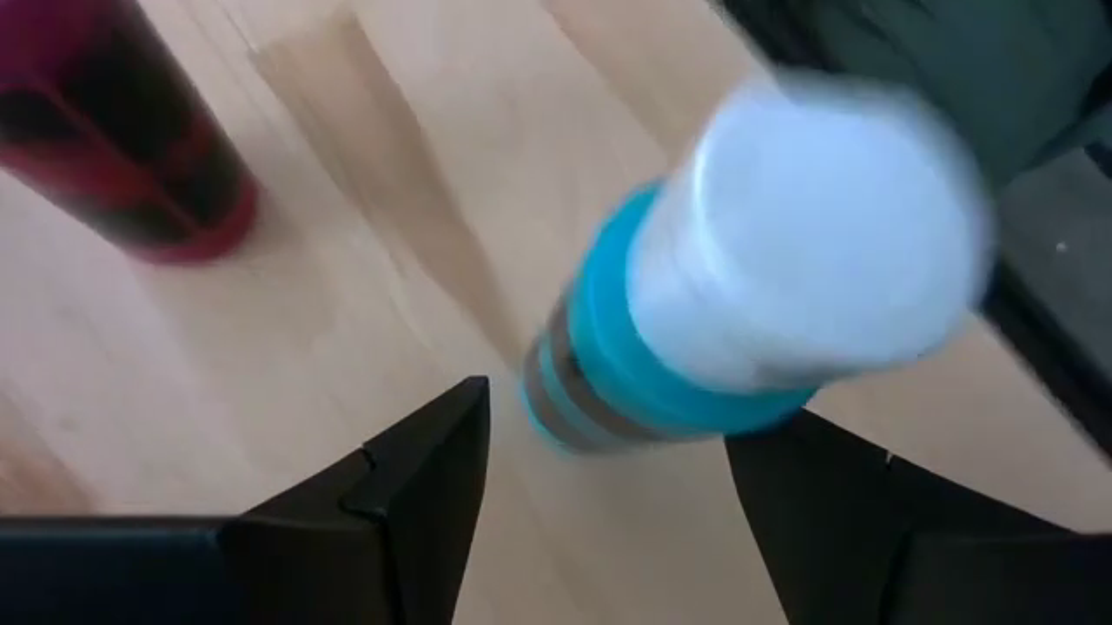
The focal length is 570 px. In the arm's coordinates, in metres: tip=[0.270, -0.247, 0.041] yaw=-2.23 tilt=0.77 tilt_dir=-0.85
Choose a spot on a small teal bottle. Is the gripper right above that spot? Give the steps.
Small teal bottle: pixel (600, 372)
Spot straight below the gripper: (611, 415)
Offset right in the image ≈ -0.012 m
Offset up in the image ≈ -0.004 m
Image right, in the arm's axes = (cos(yaw), sin(yaw)) = (cos(-2.23), sin(-2.23)) = (-0.612, -0.790)
Image up, in the arm's axes = (-sin(yaw), cos(yaw)) = (0.790, -0.612)
Move = offset right · image right + offset up · image up = -0.012 · (-0.612, -0.790) + (-0.004) · (0.790, -0.612) = (0.004, 0.012) m
Target = tip + move = (0.270, -0.247) + (0.004, 0.012) = (0.274, -0.235) m
Distance to move = √(0.004² + 0.012²) = 0.013 m
Lined up (within 0.02 m)? 0.013 < 0.02, so yes
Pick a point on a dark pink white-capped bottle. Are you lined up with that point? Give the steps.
Dark pink white-capped bottle: pixel (122, 146)
Spot straight below the gripper: (611, 415)
Offset right in the image ≈ -0.087 m
Offset up in the image ≈ 0.037 m
Image right, in the arm's axes = (cos(yaw), sin(yaw)) = (cos(-2.23), sin(-2.23)) = (-0.612, -0.790)
Image up, in the arm's axes = (-sin(yaw), cos(yaw)) = (0.790, -0.612)
Move = offset right · image right + offset up · image up = -0.087 · (-0.612, -0.790) + 0.037 · (0.790, -0.612) = (0.082, 0.046) m
Target = tip + move = (0.270, -0.247) + (0.082, 0.046) = (0.352, -0.201) m
Distance to move = √(0.082² + 0.046²) = 0.094 m
Lined up (within 0.02 m)? 0.094 ≥ 0.02, so no
